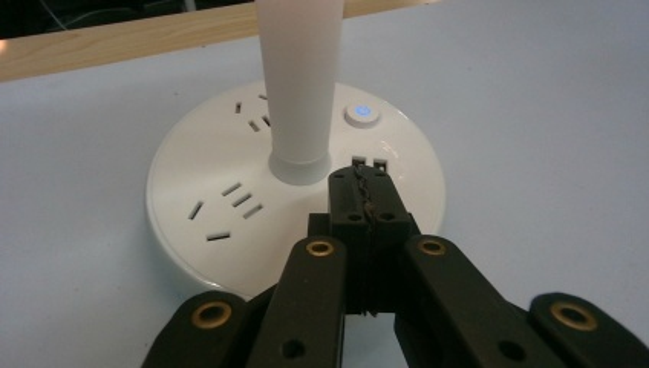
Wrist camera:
Question: Going by depth from the camera, is the point at [472, 160] the nearer one relative to the point at [124, 272]? (yes/no)
Answer: No

Question: Going by depth from the camera, is the point at [368, 348] the nearer one relative to the point at [34, 20]? (yes/no)
Answer: Yes

Question: Going by depth from the camera, is the point at [32, 224] the nearer one relative to the point at [418, 250]? (yes/no)
Answer: No

Question: what is distance of the point at [394, 31] to the camera
In millimetres, please.
Answer: About 262mm

